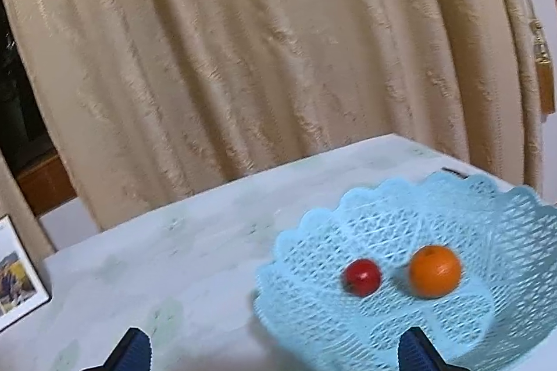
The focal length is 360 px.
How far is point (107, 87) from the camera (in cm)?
63.2
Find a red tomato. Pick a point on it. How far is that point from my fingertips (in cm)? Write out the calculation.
Where the fingertips would meet: pixel (273, 337), depth ≈ 12.9 cm
Red tomato: pixel (363, 274), depth ≈ 25.7 cm
Ahead = object depth − fingertip depth = 25.7 − 12.9 = 12.8 cm
Right of the fingertips ≈ 6.7 cm
Down from the fingertips ≈ -1.0 cm
Straight-line distance = √(ahead² + right² + down²) = √(12.8² + 6.7² + (-1.0)²) = 14.5 cm
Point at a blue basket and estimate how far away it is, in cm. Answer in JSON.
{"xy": [518, 285], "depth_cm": 20.1}
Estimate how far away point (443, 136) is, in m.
0.79
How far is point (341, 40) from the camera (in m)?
0.72
